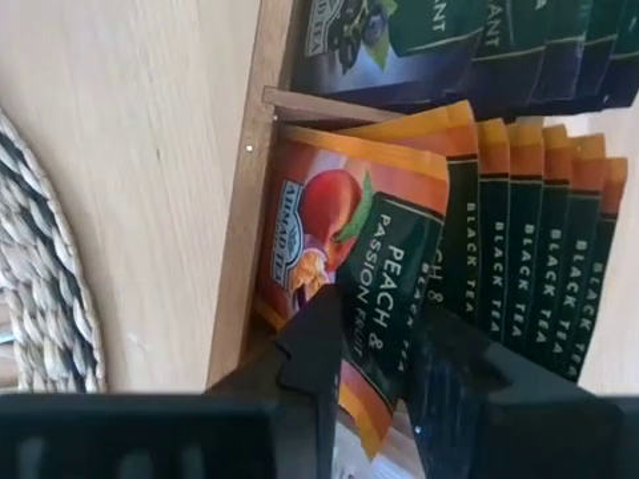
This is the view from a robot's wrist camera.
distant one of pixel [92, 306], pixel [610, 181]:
pixel [92, 306]
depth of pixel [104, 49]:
14.5 centimeters
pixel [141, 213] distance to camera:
15.3 centimeters
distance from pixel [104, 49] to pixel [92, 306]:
9.0 centimeters
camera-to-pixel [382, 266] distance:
9.0 centimeters
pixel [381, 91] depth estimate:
10.6 centimeters
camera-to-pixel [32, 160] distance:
14.6 centimeters
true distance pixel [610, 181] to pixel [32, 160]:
17.0 centimeters
